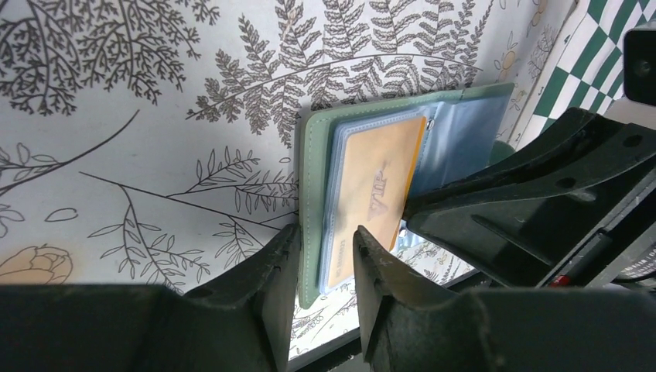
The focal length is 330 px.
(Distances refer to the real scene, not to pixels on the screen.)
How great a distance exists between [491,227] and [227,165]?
5.46 inches

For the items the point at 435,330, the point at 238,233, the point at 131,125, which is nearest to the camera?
the point at 435,330

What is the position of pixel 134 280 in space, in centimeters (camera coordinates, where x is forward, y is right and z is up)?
(11.3, -6.7, -3.1)

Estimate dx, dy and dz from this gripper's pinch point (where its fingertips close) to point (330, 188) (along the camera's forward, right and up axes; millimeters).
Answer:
(-4, 3, 19)

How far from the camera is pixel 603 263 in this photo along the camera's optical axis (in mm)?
168

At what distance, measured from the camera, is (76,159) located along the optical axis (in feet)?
0.28

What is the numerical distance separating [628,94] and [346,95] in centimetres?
17.5

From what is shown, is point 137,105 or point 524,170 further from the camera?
point 524,170

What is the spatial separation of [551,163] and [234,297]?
0.632 ft

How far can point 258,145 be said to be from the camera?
12.0 cm

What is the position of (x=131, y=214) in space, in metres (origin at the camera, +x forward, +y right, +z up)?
(0.102, -0.061, -0.008)

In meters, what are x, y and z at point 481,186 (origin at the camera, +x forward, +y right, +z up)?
(0.190, 0.087, 0.002)

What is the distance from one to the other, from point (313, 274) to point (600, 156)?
0.15m

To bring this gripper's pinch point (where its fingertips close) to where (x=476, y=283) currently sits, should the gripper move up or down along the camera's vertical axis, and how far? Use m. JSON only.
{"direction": "down", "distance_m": 0.086}

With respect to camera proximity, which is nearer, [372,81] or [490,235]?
[372,81]

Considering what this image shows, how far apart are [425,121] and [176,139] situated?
0.12 meters

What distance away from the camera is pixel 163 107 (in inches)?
3.71

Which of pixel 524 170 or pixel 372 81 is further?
pixel 524 170

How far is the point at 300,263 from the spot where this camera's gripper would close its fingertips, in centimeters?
2.6

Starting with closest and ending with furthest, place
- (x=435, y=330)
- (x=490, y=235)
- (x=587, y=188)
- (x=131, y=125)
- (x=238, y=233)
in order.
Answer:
(x=435, y=330)
(x=131, y=125)
(x=238, y=233)
(x=587, y=188)
(x=490, y=235)

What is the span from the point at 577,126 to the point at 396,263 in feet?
0.51

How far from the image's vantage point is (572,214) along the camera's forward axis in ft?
0.55

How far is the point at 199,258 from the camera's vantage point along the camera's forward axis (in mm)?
126

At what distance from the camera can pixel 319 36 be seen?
0.12 meters

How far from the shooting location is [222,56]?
0.322 ft

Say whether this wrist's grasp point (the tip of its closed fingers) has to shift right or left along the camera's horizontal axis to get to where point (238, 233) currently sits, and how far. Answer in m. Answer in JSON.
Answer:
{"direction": "left", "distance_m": 0.034}

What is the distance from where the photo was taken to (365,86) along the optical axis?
13.9cm
